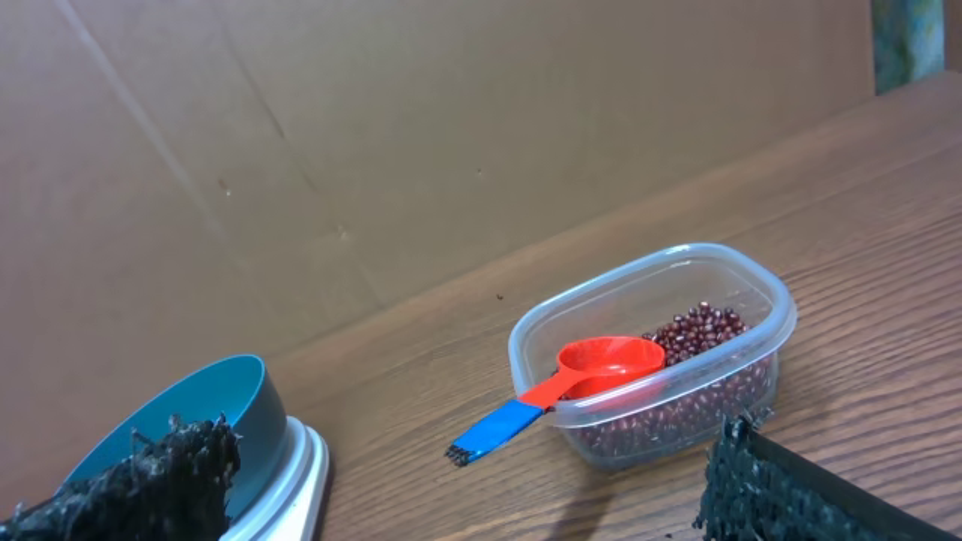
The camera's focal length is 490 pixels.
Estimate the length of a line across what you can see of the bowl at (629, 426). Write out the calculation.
Real size ≈ 12.1 cm
Edge pixels: (620, 266), (696, 442)
Apparent size = sqrt((696 - 620)^2 + (442 - 266)^2) = 192 px
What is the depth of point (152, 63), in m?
0.532
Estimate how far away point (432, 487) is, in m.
0.343
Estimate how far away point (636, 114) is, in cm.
57.0
